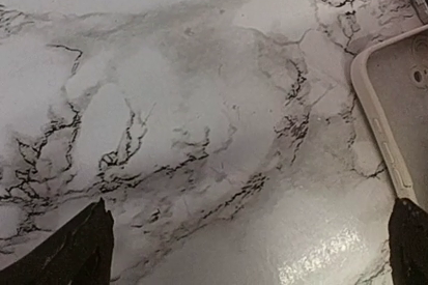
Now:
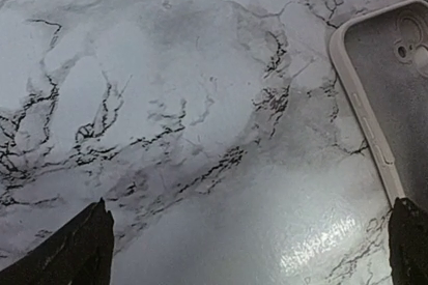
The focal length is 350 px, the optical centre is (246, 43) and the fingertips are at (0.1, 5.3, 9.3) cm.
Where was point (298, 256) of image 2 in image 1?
[317, 277]
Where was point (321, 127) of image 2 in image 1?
[340, 153]
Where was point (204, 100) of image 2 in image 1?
[227, 127]
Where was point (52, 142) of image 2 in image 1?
[75, 169]
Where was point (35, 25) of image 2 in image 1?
[55, 50]
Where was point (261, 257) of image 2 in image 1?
[280, 279]
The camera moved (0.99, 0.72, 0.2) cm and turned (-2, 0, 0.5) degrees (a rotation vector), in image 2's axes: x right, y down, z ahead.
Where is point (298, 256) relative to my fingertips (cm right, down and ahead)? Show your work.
Match in image 1: (317, 277)
Lens distortion: too large to triangulate
Estimated depth ≈ 13.3 cm
Right of the camera ≈ 2.3 cm
Down from the camera ≈ 9.3 cm
Offset = (right, down, depth) − fingertips = (2.3, 9.3, 13.3) − (0.1, 5.3, 9.3) = (2.2, 4.0, 4.0) cm
Between the fingers? no
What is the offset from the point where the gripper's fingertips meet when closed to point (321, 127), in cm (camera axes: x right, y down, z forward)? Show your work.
Match in image 1: (340, 153)
Lens distortion: too large to triangulate
Estimated depth ≈ 15.5 cm
Right of the camera ≈ 3.4 cm
Down from the camera ≈ 3.9 cm
Offset = (right, down, depth) − fingertips = (3.4, 3.9, 15.5) − (0.1, 5.3, 9.3) = (3.3, -1.4, 6.2) cm
Between the fingers? no
